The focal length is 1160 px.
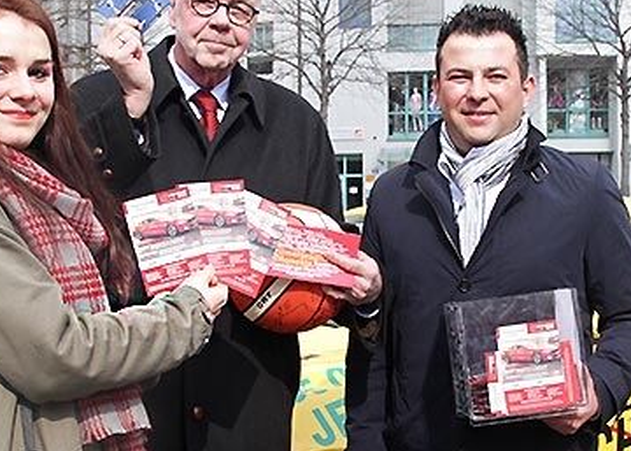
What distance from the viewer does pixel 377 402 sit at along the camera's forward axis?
2843 mm

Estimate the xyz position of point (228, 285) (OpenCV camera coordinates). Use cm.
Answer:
(-18, 13, 244)

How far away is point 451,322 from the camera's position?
2.54 meters

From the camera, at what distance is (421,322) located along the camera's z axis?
274cm

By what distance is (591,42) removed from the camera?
132 feet

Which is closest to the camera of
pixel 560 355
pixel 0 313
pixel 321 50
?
pixel 0 313

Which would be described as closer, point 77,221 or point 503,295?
point 77,221

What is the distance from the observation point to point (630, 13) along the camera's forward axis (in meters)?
40.4

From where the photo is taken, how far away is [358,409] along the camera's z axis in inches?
112

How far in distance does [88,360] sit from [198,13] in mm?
1116

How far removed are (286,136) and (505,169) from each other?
0.60 m

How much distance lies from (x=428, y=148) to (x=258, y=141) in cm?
43

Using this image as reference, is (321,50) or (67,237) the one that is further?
(321,50)

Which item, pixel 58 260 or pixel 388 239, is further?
pixel 388 239

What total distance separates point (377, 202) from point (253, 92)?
420 mm

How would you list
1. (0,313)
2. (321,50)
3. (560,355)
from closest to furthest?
(0,313), (560,355), (321,50)

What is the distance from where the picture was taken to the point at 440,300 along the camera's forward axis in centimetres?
272

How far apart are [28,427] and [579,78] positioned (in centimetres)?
4343

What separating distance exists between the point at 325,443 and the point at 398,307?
90 centimetres

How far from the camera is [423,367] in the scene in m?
2.75

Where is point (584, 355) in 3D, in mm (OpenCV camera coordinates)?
(610, 294, 2594)

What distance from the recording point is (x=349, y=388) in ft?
9.50

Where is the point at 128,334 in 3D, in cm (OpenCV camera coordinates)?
(-33, 20, 209)
